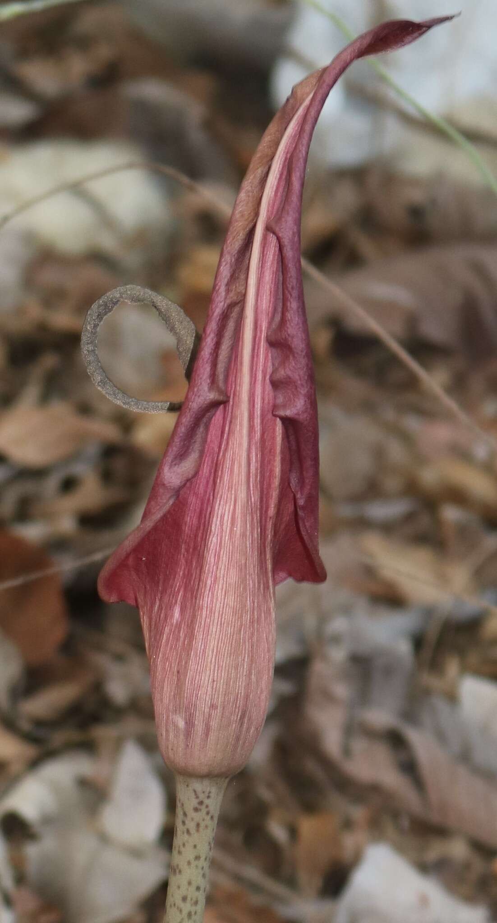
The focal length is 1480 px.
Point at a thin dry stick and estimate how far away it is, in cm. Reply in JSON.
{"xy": [398, 352], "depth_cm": 33.4}
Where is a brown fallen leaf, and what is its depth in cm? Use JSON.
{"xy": [414, 570], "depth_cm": 46.6}
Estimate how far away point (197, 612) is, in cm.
24.4
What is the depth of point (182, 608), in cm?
24.6
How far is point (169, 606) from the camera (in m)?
0.248
